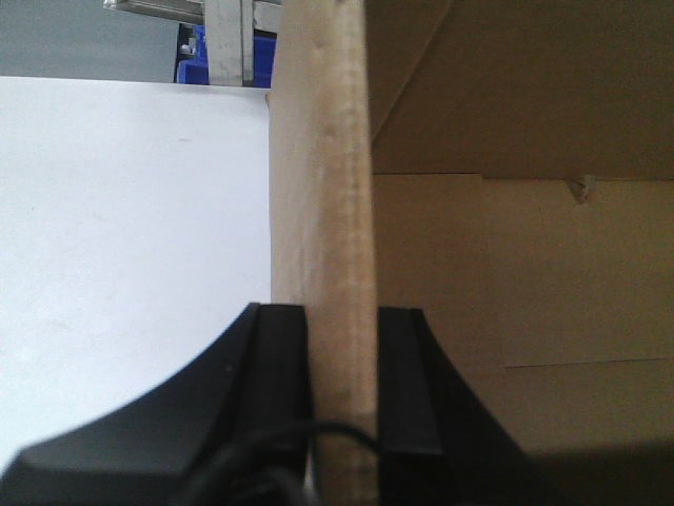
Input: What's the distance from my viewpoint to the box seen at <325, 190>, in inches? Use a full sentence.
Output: Looking through the camera, the box seen at <325, 190> is about 3.6 inches away.
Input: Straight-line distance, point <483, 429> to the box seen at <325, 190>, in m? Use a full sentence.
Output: From point <483, 429> to the box seen at <325, 190> it is 0.046 metres.
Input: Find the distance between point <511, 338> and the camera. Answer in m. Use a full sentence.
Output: Relative to the camera, point <511, 338> sits at a depth of 0.353 metres.
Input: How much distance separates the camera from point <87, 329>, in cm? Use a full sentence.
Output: From the lens, point <87, 329> is about 48.1 centimetres away.
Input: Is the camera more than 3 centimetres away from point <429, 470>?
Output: Yes.
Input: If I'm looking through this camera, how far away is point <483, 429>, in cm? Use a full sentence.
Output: The camera is separated from point <483, 429> by 7.8 centimetres.
